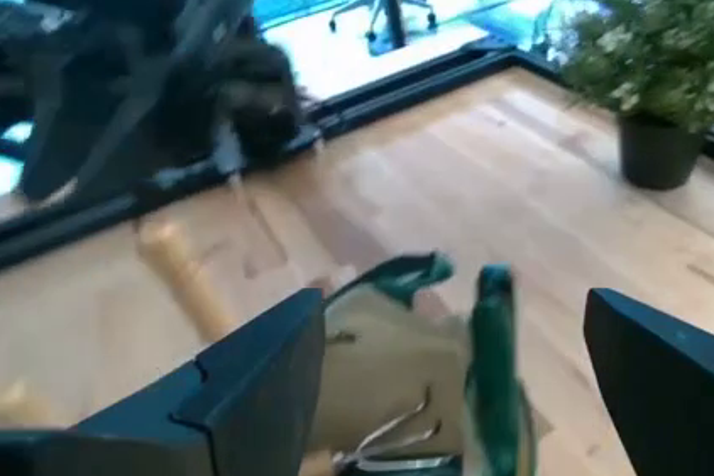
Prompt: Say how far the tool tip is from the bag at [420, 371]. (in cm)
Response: 19.0 centimetres

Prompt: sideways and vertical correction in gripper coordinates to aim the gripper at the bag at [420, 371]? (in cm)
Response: Left: 0.7 centimetres, then down: 12.3 centimetres

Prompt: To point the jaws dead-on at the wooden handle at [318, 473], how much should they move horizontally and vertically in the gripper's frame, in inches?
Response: Left: 2.4 inches, then down: 6.8 inches

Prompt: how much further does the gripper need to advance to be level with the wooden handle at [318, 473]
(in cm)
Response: 12.4 centimetres

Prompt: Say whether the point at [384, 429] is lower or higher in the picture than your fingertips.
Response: Lower

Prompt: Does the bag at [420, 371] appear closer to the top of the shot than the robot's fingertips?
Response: No

